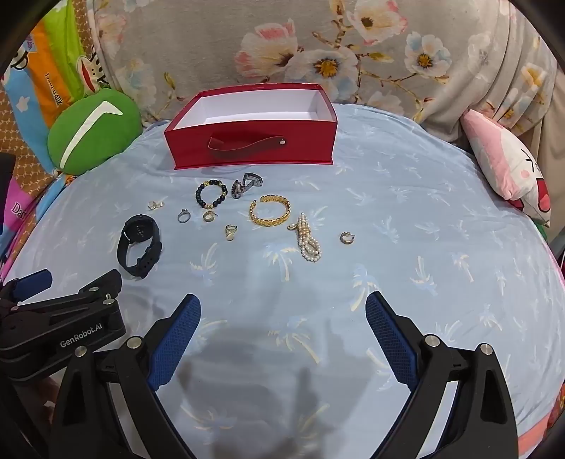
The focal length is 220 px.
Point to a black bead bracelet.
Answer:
[211, 195]

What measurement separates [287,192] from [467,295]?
31.0 centimetres

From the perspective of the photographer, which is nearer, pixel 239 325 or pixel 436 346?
pixel 436 346

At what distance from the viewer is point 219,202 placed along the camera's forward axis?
320 millimetres

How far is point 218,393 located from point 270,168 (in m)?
0.359

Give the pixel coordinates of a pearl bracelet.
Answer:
(309, 242)

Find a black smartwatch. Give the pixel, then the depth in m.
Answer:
(140, 245), 0.264 m

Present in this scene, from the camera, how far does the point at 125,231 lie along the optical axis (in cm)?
23.8

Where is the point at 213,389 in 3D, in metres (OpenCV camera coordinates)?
(-0.062, 0.135, 0.153)

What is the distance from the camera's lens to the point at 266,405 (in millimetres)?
146

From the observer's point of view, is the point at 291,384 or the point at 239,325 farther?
the point at 239,325

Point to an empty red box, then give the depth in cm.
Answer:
(253, 146), 35.1 cm

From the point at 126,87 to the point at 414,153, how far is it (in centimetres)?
93.7

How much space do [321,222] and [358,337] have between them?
0.160 m

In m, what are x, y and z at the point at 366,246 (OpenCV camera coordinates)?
(0.105, 0.012, 0.265)

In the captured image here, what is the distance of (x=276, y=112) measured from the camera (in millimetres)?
535

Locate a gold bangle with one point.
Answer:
[269,210]

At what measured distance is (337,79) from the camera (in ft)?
1.660

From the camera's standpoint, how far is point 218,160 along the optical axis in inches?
15.64

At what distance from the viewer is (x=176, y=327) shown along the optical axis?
8.1 centimetres

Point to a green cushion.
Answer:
[94, 130]

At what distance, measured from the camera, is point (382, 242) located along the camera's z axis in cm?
27.0

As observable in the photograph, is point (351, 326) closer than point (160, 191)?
Yes
